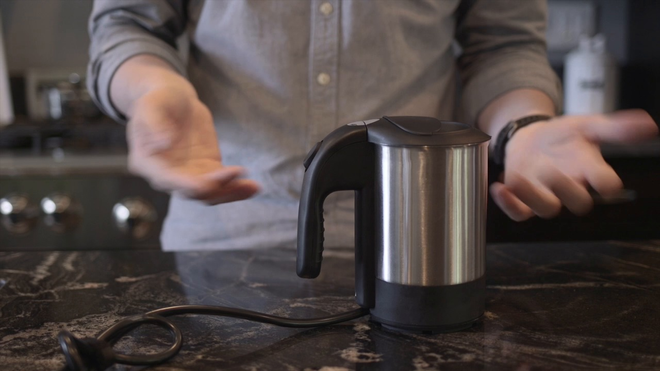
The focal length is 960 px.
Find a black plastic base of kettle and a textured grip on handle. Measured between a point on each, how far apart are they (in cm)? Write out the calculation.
Black plastic base of kettle: pixel (428, 305), depth ~ 73.0 cm
Textured grip on handle: pixel (328, 179), depth ~ 72.9 cm
Difference across the image ~ 12.4 cm
Depth difference = 73.0 - 72.9 = 0.1 cm
Total distance = sqrt(difference across the image**2 + depth difference**2) = sqrt(12.4**2 + 0.1**2) = 12.4 cm
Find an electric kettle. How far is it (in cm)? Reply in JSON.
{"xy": [405, 217], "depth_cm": 72.4}
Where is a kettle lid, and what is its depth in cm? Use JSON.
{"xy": [422, 132], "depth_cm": 71.4}
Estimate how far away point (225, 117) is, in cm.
109.5
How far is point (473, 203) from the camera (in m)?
0.737
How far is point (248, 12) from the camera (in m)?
1.038
